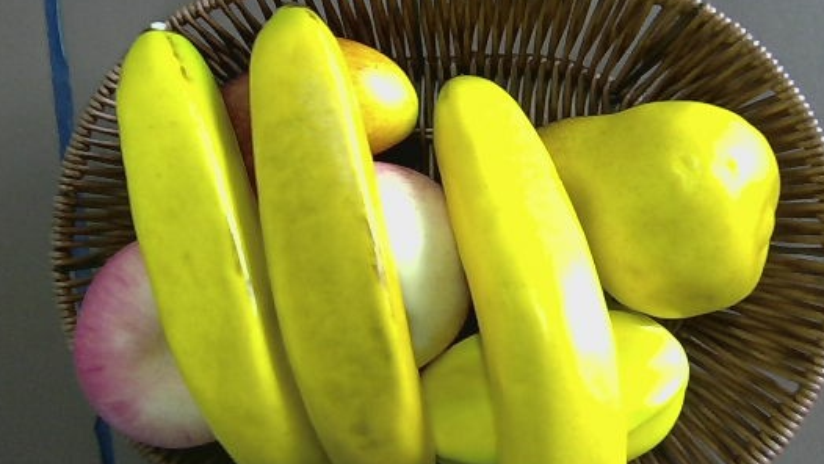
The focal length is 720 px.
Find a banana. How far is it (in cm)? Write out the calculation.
Position in the image: (193, 204)
Endpoints: (154, 289), (264, 256)
Apparent size = sqrt((264 - 154)^2 + (289 - 256)^2) = 115 px
Real size ≈ 3.8 cm
Distance = focal length * real size / apparent size = 720 * 3.8 / 115 = 23.8 cm
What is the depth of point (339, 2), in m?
0.291
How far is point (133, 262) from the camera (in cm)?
27.1
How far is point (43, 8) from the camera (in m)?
0.355
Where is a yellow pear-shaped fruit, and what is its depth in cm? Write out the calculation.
Position in the image: (669, 181)
Endpoints: (649, 103), (692, 316)
Apparent size = sqrt((692 - 649)^2 + (316 - 103)^2) = 217 px
Real size ≈ 7.5 cm
Distance = focal length * real size / apparent size = 720 * 7.5 / 217 = 24.9 cm
